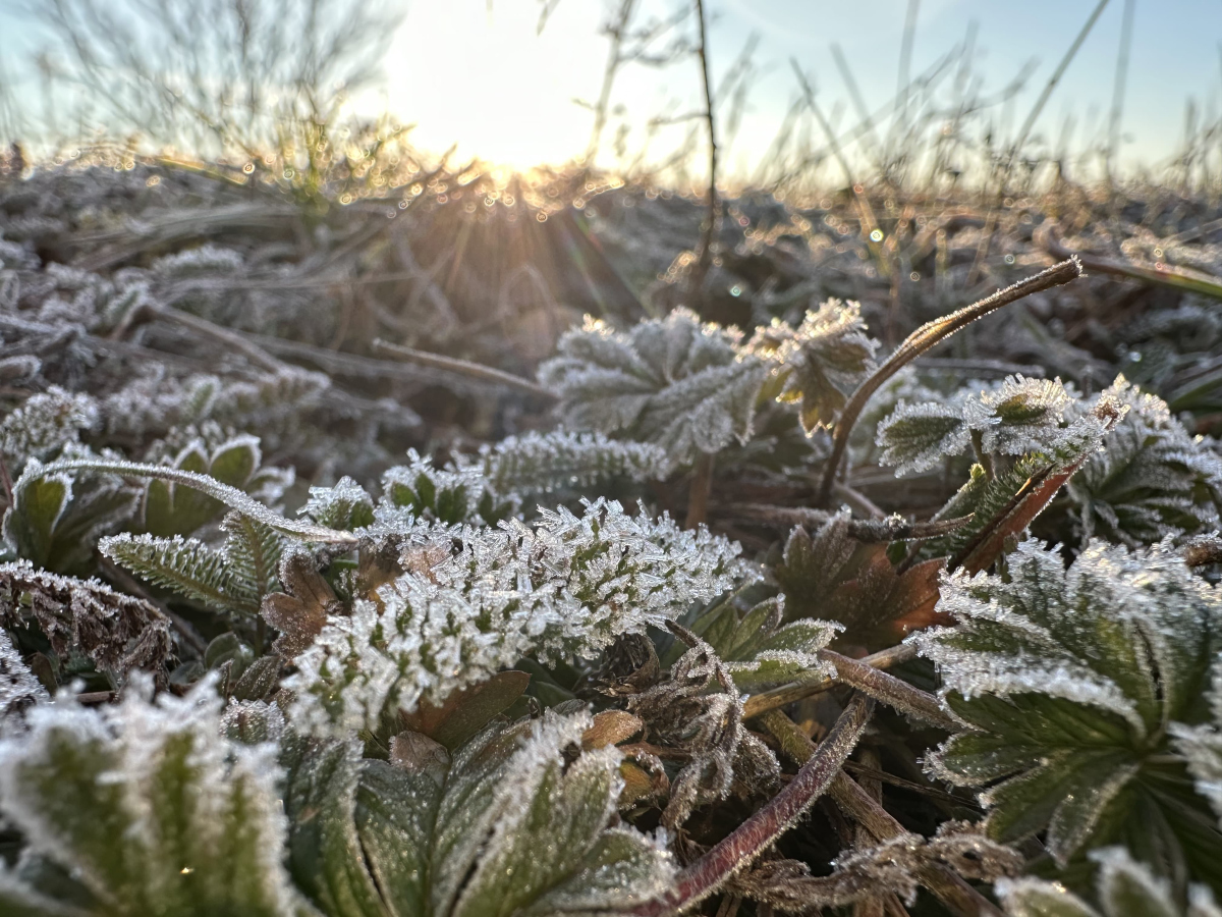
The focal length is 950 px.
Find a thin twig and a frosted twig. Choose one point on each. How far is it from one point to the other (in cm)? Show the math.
Thin twig: at (924, 346), depth ≈ 14.8 cm
Frosted twig: at (207, 488), depth ≈ 13.2 cm
Gap across the image ≈ 10.7 cm
Depth gap = 14.8 − 13.2 = 1.6 cm
Distance = √(gap across the image² + depth gap²) = √(10.7² + 1.6²) = 10.8 cm
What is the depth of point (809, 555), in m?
0.15
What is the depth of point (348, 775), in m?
0.10
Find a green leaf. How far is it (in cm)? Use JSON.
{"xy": [659, 383], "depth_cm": 19.3}
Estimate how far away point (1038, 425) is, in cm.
13.4
